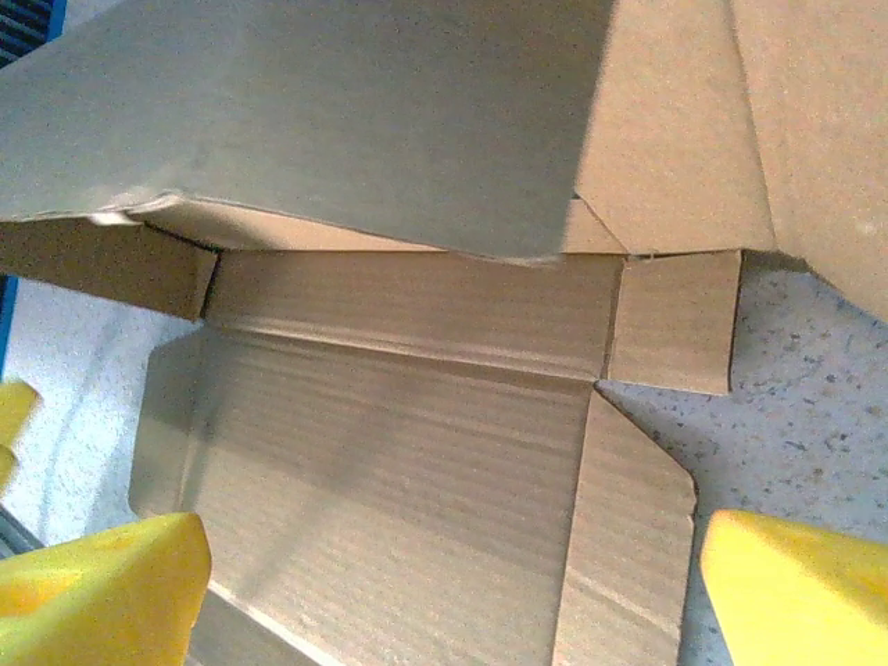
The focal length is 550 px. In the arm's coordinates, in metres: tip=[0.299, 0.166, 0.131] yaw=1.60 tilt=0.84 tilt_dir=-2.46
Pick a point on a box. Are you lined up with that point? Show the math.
Box: at (414, 479)
Going straight down, the gripper lands at: (648, 484)
Offset right in the image ≈ -0.105 m
Offset up in the image ≈ -0.003 m
Image right, in the arm's axes = (cos(yaw), sin(yaw)) = (cos(1.60), sin(1.60)) = (-0.029, 1.000)
Image up, in the arm's axes = (-sin(yaw), cos(yaw)) = (-1.000, -0.029)
Move = offset right × image right + offset up × image up = -0.105 × (-0.029, 1.000) + (-0.003) × (-1.000, -0.029) = (0.006, -0.105) m
Target = tip + move = (0.299, 0.166) + (0.006, -0.105) = (0.305, 0.061) m
Length of the move = √(0.006² + (-0.105)²) = 0.105 m
Lined up (within 0.02 m)? 0.105 ≥ 0.02, so no
